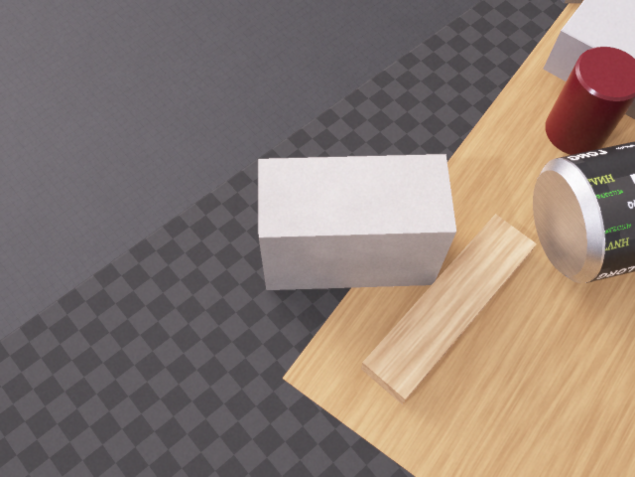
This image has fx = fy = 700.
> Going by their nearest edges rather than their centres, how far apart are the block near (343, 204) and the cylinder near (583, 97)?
8 cm
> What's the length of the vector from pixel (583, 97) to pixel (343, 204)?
12 cm
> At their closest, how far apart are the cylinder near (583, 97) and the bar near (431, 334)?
5 cm
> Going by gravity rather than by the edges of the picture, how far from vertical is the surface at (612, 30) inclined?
90°
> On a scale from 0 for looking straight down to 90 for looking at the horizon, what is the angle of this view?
26°
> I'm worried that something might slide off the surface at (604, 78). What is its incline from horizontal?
0°
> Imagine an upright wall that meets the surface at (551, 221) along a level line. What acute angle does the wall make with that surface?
0°
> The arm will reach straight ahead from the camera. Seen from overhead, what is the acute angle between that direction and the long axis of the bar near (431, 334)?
40°
